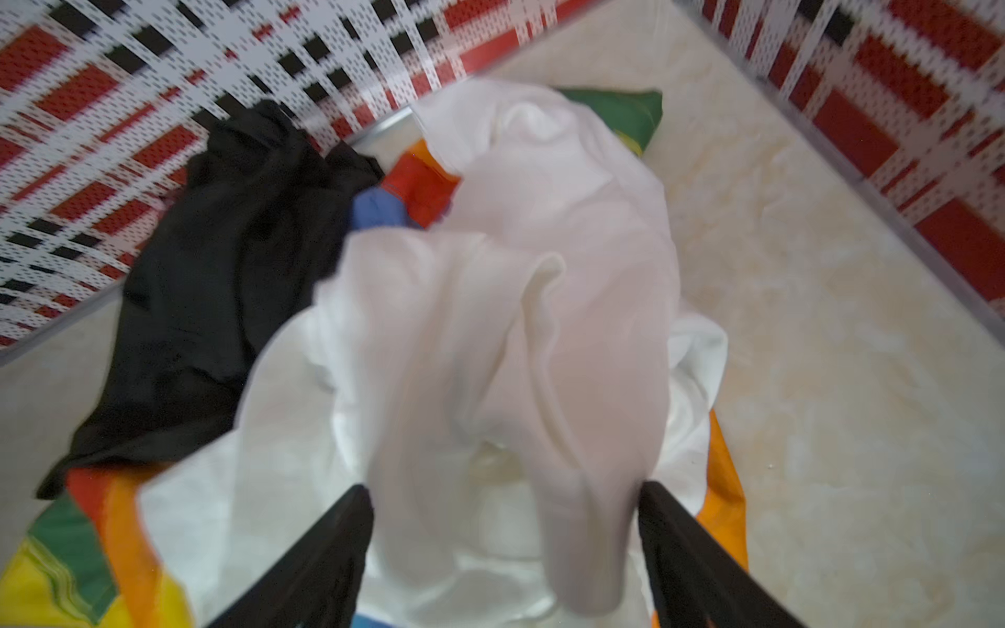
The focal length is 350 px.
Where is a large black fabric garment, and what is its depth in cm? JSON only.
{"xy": [242, 247], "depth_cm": 21.8}
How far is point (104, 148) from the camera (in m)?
0.36
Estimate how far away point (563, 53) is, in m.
0.36
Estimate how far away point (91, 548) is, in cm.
18.3
